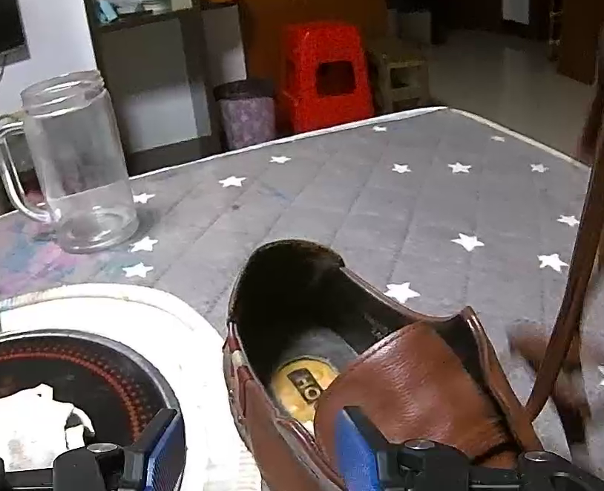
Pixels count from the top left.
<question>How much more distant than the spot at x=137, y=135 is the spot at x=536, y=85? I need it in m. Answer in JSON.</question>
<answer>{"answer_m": 0.89}</answer>
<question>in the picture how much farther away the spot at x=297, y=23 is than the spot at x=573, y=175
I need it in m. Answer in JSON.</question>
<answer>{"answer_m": 1.79}</answer>
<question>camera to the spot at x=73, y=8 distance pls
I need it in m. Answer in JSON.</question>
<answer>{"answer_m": 1.95}</answer>
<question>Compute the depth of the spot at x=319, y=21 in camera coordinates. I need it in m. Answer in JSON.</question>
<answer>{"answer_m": 2.35}</answer>
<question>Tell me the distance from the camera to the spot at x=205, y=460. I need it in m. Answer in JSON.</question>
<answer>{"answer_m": 0.25}</answer>
